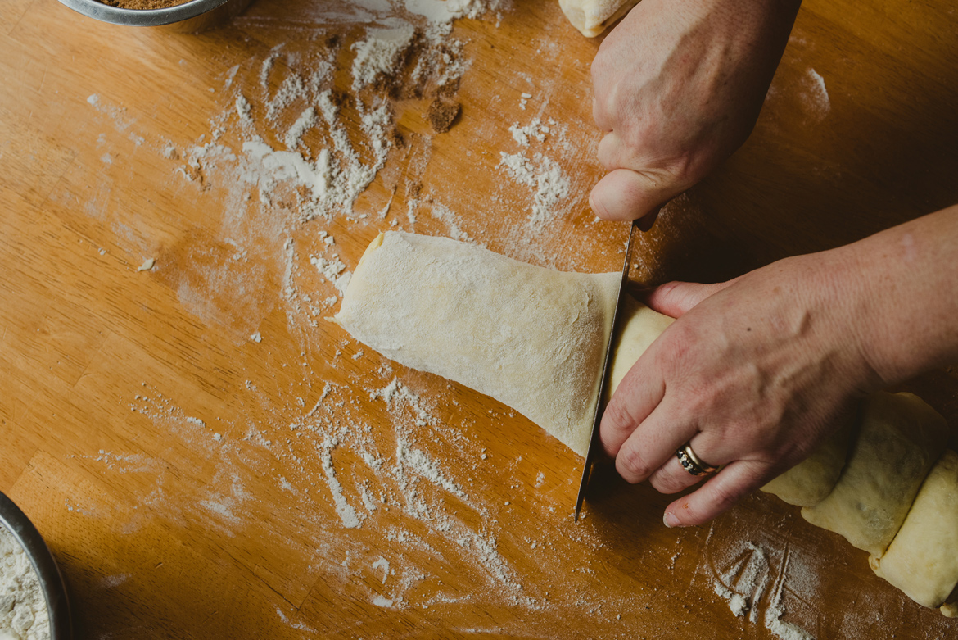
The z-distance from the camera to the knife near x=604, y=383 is 31.4 centimeters.
